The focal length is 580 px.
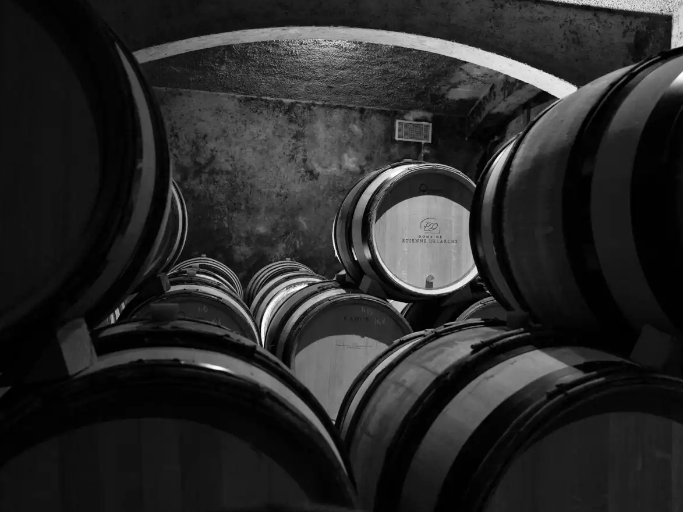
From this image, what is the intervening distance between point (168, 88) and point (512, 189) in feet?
28.2

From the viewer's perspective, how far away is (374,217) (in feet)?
12.3

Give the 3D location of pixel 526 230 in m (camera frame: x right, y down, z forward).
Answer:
(0.46, -0.07, 1.44)

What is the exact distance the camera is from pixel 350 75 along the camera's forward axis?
27.8 feet

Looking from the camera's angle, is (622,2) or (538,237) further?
(622,2)

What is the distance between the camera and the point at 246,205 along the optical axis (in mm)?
9482

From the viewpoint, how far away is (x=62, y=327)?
0.97 metres

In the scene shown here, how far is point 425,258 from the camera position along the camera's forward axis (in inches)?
151

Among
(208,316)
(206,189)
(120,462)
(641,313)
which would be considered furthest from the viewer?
(206,189)

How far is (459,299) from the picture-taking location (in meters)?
3.89

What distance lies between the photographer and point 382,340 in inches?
138

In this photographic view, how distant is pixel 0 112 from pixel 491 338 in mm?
1109

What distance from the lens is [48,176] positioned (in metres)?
0.97

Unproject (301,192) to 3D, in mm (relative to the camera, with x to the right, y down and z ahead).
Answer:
(-666, -1064, 9613)

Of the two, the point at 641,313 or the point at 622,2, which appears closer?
the point at 641,313

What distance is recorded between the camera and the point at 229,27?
4.17 metres

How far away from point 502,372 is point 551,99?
7923 millimetres

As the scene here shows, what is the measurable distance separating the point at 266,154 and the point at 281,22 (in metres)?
5.32

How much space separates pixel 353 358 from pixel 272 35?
8.38 feet

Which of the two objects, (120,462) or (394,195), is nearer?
(120,462)

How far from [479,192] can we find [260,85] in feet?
25.5

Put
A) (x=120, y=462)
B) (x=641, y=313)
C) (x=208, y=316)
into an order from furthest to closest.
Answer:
(x=208, y=316) > (x=641, y=313) > (x=120, y=462)

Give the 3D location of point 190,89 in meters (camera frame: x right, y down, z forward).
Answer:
(-2.42, -2.67, 9.22)
